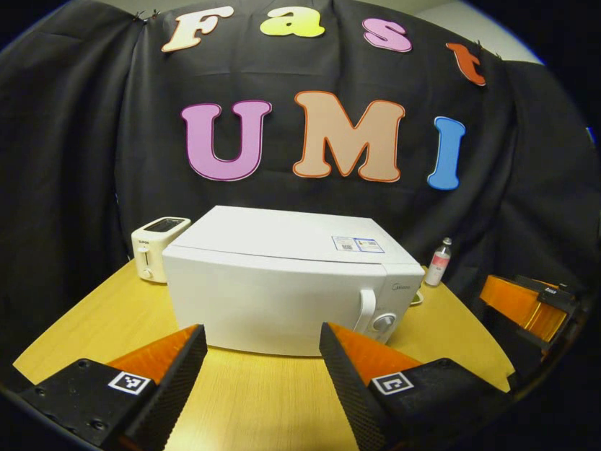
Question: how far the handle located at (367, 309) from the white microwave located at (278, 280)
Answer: 13.2 centimeters

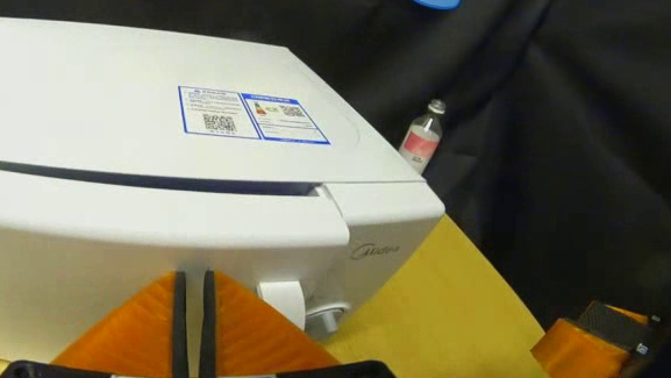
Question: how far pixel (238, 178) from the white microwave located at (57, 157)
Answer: 7.6 centimeters

